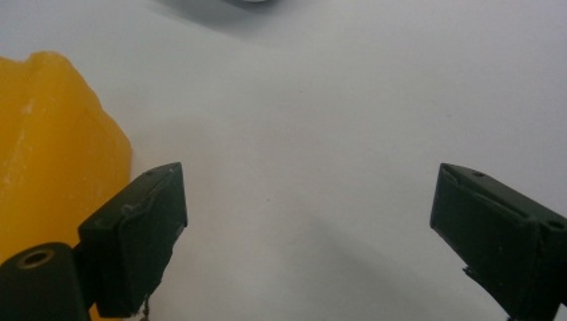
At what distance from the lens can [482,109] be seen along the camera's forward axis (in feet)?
0.591

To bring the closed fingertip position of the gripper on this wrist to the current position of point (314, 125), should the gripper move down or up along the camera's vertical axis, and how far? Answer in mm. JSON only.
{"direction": "up", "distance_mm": 28}

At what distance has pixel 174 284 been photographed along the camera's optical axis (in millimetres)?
130

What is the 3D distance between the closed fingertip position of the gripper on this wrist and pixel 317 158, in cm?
5.2

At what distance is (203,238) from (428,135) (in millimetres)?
138

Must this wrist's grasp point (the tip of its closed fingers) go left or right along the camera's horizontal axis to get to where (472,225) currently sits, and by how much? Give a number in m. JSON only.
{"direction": "right", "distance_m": 0.039}

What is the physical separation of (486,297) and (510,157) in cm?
8.1

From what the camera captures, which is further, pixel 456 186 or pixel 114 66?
pixel 114 66

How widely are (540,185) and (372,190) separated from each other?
91 mm

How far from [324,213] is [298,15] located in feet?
0.539

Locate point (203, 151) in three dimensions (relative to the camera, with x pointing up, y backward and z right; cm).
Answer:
(0.5, -16.5, -4.5)

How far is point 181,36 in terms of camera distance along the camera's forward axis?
216mm

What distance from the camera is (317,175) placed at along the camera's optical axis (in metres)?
0.157

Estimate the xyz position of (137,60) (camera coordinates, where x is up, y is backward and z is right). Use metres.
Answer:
(0.070, -0.203, -0.103)

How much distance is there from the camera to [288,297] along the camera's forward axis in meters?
0.128

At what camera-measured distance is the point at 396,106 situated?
0.182 metres

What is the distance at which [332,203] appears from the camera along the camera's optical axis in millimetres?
149

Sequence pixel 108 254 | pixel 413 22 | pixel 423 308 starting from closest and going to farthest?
1. pixel 108 254
2. pixel 423 308
3. pixel 413 22

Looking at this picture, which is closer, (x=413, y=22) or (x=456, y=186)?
(x=456, y=186)

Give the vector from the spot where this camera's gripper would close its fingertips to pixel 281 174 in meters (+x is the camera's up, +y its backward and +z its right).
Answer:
(-0.001, -0.045, -0.010)

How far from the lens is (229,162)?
0.162 meters

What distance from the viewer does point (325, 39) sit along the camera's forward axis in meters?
0.215

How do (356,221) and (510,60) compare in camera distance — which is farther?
(510,60)

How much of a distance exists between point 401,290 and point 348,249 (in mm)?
29

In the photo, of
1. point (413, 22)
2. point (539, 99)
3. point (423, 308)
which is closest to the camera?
point (423, 308)

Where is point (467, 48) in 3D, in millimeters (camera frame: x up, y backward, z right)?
(81, -209, 133)

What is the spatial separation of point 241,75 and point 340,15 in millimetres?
100
